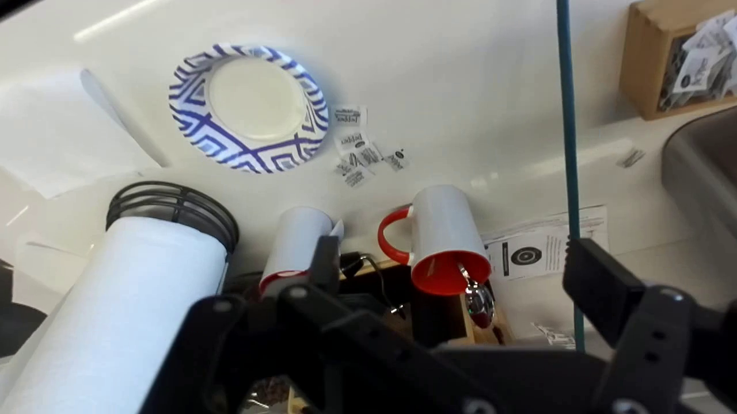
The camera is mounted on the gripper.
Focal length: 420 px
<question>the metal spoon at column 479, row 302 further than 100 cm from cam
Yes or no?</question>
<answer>No</answer>
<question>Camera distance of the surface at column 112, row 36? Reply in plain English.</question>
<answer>The surface at column 112, row 36 sits about 39.0 cm away.</answer>
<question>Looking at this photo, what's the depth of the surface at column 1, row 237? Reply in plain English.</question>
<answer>Looks like 59.6 cm.</answer>
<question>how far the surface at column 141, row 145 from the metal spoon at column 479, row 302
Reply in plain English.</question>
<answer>That's roughly 42.0 cm.</answer>
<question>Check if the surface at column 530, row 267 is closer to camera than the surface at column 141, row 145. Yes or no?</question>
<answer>No</answer>
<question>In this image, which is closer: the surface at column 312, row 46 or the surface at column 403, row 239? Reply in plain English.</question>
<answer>The surface at column 312, row 46.</answer>
